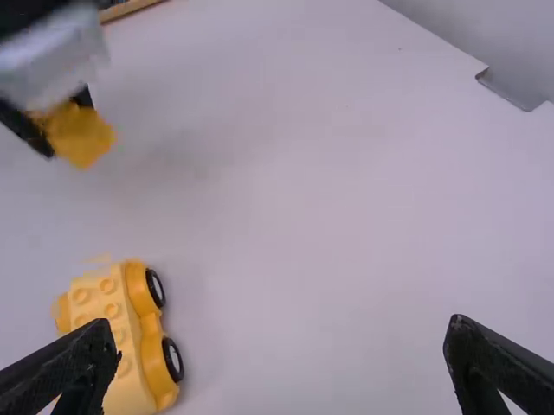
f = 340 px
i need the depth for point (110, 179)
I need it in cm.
29.4 cm
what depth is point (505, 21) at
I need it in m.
0.352 m
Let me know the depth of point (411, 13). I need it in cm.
43.2 cm
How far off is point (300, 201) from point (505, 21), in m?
0.299 m
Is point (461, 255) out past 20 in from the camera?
no
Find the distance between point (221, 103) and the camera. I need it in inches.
13.4 in
